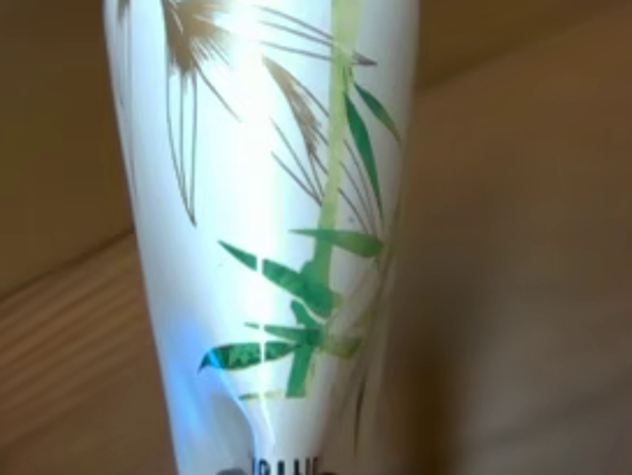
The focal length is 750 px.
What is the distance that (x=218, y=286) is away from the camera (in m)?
0.080

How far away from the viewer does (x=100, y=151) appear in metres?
0.341

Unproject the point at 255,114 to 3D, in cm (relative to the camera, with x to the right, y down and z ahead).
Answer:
(-0.7, -1.3, 8.0)

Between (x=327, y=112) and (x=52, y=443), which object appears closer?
(x=327, y=112)

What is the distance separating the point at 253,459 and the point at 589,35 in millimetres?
348

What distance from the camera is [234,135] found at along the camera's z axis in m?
0.080

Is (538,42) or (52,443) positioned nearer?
(52,443)

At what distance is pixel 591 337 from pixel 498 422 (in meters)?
0.053

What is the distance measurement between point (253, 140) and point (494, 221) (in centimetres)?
28.2

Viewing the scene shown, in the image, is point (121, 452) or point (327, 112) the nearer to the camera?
point (327, 112)

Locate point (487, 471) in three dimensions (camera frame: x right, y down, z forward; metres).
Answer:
(0.069, 0.095, 0.307)

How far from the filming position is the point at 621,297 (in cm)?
32.3

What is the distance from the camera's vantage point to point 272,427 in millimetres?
77

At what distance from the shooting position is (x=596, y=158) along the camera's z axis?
34.9cm

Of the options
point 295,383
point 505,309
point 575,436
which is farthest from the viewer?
point 505,309

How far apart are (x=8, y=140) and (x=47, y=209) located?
2.06 inches

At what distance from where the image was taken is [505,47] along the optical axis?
38.0cm

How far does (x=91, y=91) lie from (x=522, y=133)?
7.80 inches

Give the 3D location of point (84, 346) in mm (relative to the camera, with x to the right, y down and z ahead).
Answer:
(-115, 54, 368)

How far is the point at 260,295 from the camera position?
7.9 cm

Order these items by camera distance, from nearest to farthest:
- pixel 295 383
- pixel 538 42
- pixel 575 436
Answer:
pixel 295 383 → pixel 575 436 → pixel 538 42

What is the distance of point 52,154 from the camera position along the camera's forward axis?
0.328m
